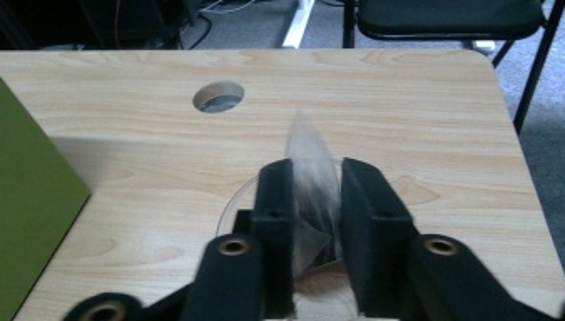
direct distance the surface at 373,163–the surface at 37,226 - 0.23 metres.
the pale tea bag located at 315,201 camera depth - 0.10 metres.
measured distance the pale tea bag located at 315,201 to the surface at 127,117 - 0.29 metres.
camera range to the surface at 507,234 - 0.22 metres.
